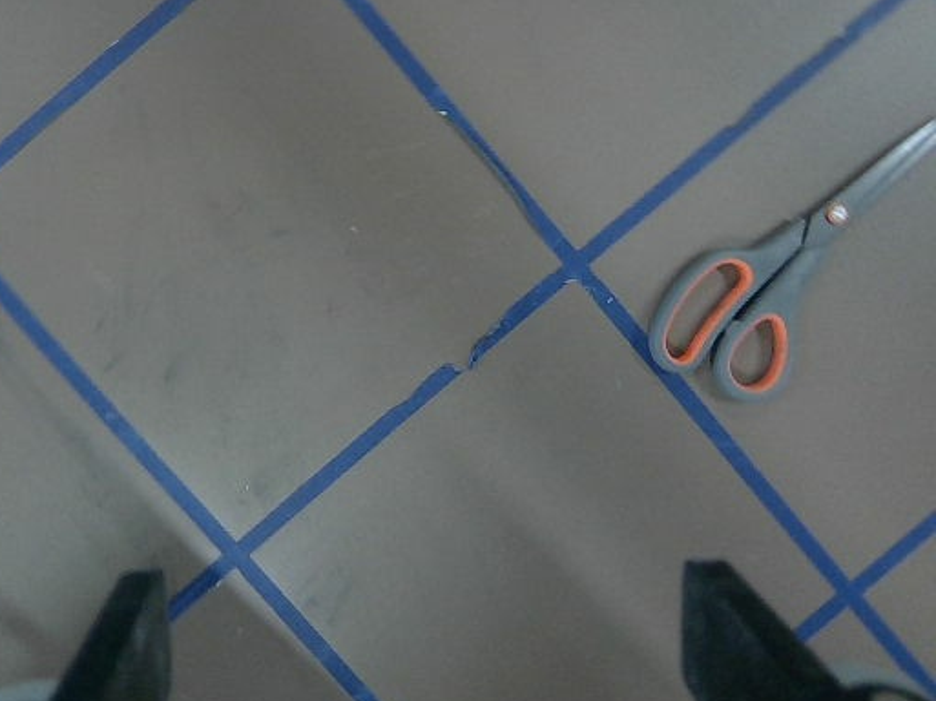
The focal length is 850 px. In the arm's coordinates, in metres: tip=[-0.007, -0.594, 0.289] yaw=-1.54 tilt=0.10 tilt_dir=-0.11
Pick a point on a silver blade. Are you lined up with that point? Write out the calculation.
Silver blade: at (860, 192)
Where the gripper would land: (376, 385)
Error right in the picture ≈ 0.259 m
Error up in the picture ≈ 0.095 m
Picture right, in the arm's axes = (cos(yaw), sin(yaw)) = (cos(-1.54), sin(-1.54)) = (0.031, -1.000)
Picture up, in the arm's axes = (-sin(yaw), cos(yaw)) = (1.000, 0.031)
Move = error right × picture right + error up × picture up = 0.259 × (0.031, -1.000) + 0.095 × (1.000, 0.031) = (0.103, -0.256) m
Goal = tip + move = (-0.007, -0.594) + (0.103, -0.256) = (0.096, -0.850) m
Distance to move = √(0.103² + (-0.256)²) = 0.276 m
Lined up (within 0.02 m)? 0.276 ≥ 0.02, so no
